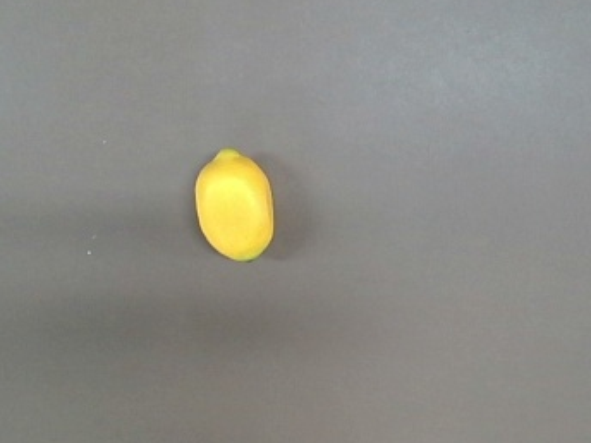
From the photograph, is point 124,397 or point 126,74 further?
point 124,397

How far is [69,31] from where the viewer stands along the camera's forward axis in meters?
0.567

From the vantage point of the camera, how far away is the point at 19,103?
580mm

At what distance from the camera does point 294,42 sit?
0.551 metres

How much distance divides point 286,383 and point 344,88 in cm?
26.4

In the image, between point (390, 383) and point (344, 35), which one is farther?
point (390, 383)

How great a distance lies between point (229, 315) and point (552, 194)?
0.298 metres

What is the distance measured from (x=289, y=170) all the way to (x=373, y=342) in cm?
16.8

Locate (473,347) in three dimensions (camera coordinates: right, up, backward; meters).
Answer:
(0.157, -0.112, -0.576)

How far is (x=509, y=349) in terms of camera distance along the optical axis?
22.55 inches

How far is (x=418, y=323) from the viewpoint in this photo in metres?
0.577

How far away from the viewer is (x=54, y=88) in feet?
1.887

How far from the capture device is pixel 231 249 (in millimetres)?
537

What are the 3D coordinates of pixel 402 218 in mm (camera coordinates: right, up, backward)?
(92, 2, -565)

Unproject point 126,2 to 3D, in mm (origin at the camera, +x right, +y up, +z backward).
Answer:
(-138, 180, -559)

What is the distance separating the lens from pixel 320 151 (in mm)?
563

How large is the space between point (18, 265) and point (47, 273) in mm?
27

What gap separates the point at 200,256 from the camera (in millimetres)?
586

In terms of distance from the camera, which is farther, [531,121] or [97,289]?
[97,289]

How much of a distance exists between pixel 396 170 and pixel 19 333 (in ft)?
1.194

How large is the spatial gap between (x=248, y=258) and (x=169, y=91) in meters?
0.156
